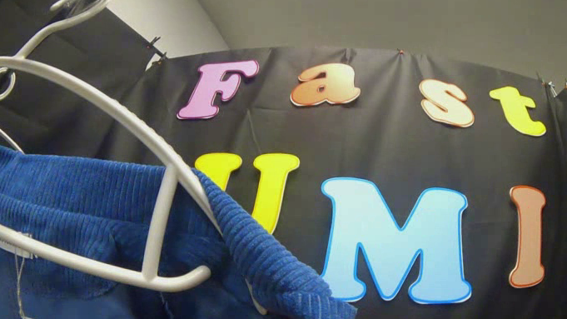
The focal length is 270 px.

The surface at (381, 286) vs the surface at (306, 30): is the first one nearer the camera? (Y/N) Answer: Y
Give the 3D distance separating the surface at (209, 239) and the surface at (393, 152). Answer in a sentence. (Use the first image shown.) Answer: In the real scene, the surface at (209, 239) and the surface at (393, 152) are separated by 0.588 m, point to point.
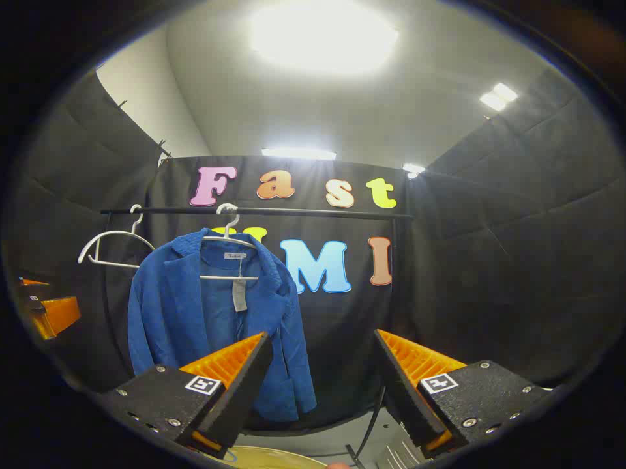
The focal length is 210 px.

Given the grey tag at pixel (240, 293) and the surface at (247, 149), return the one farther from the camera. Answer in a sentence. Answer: Seen from the camera, of the grey tag at pixel (240, 293) and the surface at (247, 149) the further one is the surface at (247, 149).
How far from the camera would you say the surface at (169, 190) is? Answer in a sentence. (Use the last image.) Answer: The estimated depth of the surface at (169, 190) from the camera is 1.059 m.
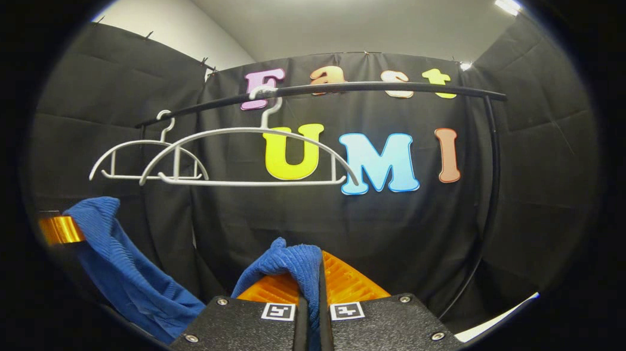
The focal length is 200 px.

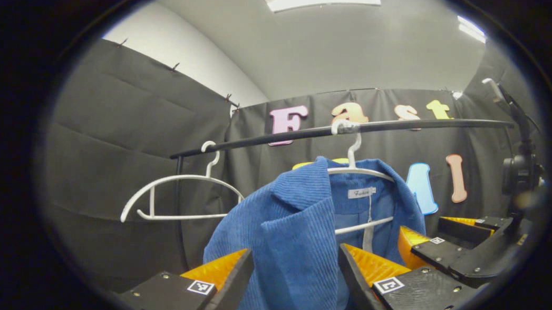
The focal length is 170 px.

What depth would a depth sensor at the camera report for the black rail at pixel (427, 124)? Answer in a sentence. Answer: The estimated depth of the black rail at pixel (427, 124) from the camera is 0.201 m.
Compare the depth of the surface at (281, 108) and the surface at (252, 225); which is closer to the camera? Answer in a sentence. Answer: Comparing the surface at (281, 108) with the surface at (252, 225), the nearer to the camera is the surface at (252, 225).
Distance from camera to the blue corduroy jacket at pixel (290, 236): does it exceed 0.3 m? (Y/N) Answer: N
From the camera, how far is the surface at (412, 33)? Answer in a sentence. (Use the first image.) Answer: Measured from the camera, the surface at (412, 33) is 1.873 m away.
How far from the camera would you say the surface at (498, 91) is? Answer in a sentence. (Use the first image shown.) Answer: The estimated depth of the surface at (498, 91) from the camera is 0.702 m.
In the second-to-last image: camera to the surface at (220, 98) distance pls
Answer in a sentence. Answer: The scene depth at the surface at (220, 98) is 1.013 m.
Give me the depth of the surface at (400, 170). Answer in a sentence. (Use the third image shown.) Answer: In camera coordinates, the surface at (400, 170) has a depth of 0.778 m.
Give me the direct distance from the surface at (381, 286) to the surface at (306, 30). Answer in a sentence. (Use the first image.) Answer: A string stretched from the surface at (381, 286) to the surface at (306, 30) would measure 2.385 m.
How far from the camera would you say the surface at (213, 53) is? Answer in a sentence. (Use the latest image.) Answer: The surface at (213, 53) appears at a camera distance of 1.731 m.
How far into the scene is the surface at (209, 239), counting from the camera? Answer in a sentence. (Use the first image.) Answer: The camera is separated from the surface at (209, 239) by 0.137 m.
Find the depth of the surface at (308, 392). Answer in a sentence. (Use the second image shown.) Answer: The z-distance from the camera to the surface at (308, 392) is 0.498 m.
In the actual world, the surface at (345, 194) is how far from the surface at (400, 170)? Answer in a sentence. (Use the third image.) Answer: From the surface at (345, 194) to the surface at (400, 170) it is 0.272 m.
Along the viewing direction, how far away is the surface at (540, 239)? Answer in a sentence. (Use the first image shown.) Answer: The surface at (540, 239) sits 0.389 m from the camera.
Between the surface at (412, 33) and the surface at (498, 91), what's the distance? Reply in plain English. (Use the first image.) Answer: Straight-line distance, the surface at (412, 33) to the surface at (498, 91): 1.545 m.
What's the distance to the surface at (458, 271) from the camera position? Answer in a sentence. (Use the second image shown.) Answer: The surface at (458, 271) has a depth from the camera of 0.778 m.
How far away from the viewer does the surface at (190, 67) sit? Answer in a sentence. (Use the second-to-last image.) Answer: The camera sees the surface at (190, 67) at a depth of 0.913 m.
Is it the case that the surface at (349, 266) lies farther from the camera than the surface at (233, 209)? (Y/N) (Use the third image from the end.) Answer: Y
